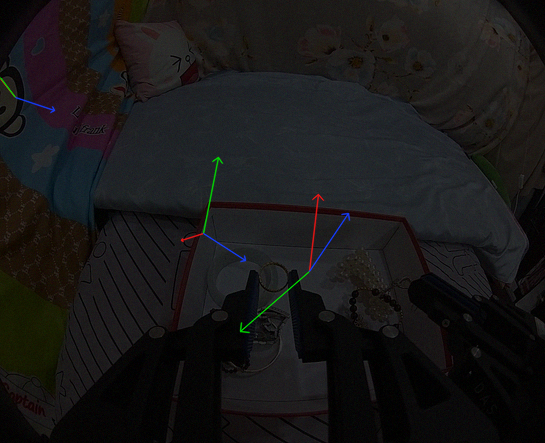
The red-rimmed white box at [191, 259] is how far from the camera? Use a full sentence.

From the viewpoint of this photo, the red-rimmed white box at [191, 259] is 16.2cm away.

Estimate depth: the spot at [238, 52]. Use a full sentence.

From where the picture was taken, the spot at [238, 52] is about 67.8cm away.

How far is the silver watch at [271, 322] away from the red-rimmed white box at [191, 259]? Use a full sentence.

The straight-line distance between the silver watch at [271, 322] and the red-rimmed white box at [191, 259] is 9.3cm.

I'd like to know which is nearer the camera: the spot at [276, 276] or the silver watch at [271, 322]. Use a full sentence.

From the camera's viewpoint, the closer of the spot at [276, 276] and the silver watch at [271, 322] is the silver watch at [271, 322].

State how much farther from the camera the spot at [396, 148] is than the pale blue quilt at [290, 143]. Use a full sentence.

The front-to-back separation from the pale blue quilt at [290, 143] back to the spot at [396, 148] is 7.2cm.

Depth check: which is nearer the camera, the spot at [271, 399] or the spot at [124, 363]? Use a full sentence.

Checking the spot at [271, 399] against the spot at [124, 363], the one with less depth is the spot at [124, 363].

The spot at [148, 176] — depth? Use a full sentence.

Along the camera's viewing axis, the spot at [148, 176] is 26.2cm out.

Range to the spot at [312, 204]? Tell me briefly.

The spot at [312, 204] appears at a camera distance of 26.2cm.

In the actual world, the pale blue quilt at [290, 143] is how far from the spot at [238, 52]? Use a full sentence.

The direct distance between the pale blue quilt at [290, 143] and the spot at [238, 52] works out to 69.2cm.

